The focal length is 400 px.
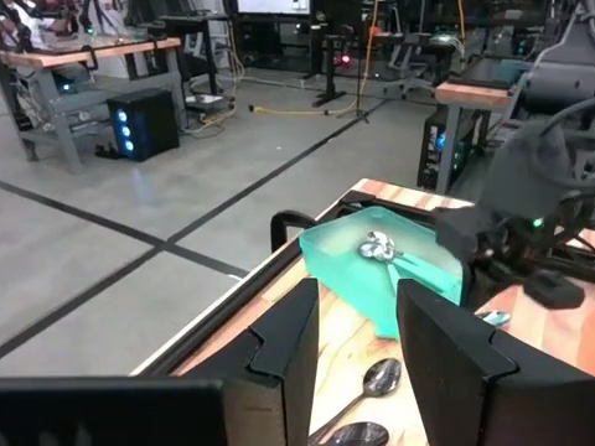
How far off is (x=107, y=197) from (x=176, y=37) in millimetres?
1659

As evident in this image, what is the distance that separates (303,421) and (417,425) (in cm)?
42.4

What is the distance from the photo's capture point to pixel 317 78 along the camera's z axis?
5.224 meters

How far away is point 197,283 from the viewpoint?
6.508 feet

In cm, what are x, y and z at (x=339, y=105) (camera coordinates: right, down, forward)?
(46.7, -130.3, 446.3)

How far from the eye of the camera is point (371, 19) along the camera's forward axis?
12.728 ft

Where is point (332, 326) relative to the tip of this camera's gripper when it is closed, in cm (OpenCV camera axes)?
(3.5, 12.8, 46.3)

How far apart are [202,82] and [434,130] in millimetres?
3308

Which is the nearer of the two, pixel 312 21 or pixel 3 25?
pixel 3 25

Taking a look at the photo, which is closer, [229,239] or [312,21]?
[229,239]

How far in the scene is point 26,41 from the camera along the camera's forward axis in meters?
2.891

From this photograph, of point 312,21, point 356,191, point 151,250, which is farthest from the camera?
point 312,21

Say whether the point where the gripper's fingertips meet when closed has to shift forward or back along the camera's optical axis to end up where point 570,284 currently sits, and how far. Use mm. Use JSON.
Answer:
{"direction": "forward", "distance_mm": 246}

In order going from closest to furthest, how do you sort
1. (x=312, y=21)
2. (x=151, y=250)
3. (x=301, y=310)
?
(x=301, y=310)
(x=151, y=250)
(x=312, y=21)

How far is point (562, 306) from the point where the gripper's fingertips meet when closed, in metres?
0.331

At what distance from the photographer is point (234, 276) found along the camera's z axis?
6.631ft

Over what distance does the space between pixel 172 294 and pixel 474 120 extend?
2133mm

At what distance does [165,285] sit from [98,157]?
1.945 meters

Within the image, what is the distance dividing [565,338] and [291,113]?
4002 mm

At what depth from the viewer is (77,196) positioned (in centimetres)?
283.5

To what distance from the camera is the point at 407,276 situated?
66.1cm

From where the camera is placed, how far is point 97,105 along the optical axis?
10.360ft

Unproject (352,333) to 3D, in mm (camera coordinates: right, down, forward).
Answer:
(78, 156, 558)

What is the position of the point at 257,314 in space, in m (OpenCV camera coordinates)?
(-0.059, 0.135, 0.599)

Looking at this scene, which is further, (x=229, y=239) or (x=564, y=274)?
(x=229, y=239)

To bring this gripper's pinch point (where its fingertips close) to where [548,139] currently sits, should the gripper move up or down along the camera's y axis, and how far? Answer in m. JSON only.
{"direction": "up", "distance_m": 0.085}

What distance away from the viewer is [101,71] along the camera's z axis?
3620 millimetres
